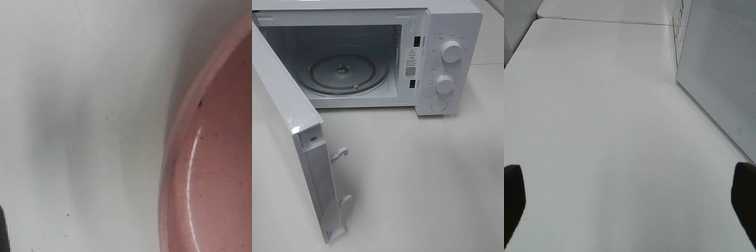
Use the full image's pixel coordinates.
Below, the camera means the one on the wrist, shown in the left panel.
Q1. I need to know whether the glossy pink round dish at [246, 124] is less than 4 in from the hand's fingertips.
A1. Yes.

